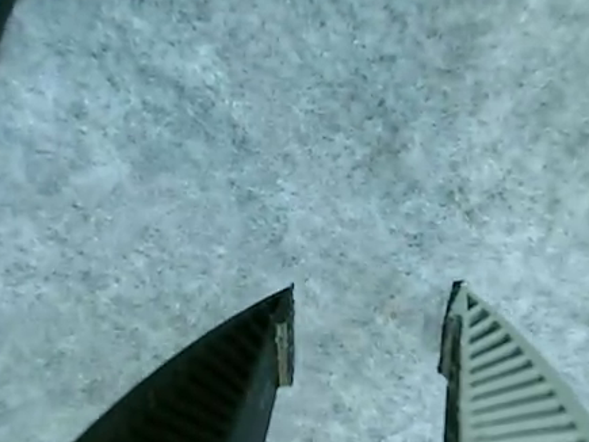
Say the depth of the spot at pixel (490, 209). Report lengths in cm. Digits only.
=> 12.9
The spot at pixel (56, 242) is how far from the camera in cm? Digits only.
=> 14.0
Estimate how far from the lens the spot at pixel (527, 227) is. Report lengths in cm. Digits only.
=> 13.0
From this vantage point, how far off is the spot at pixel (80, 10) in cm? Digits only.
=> 11.9
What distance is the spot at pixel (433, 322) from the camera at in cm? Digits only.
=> 14.2
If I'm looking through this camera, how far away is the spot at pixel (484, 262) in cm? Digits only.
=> 13.5
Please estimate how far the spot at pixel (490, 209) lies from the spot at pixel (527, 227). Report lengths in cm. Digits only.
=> 0.9
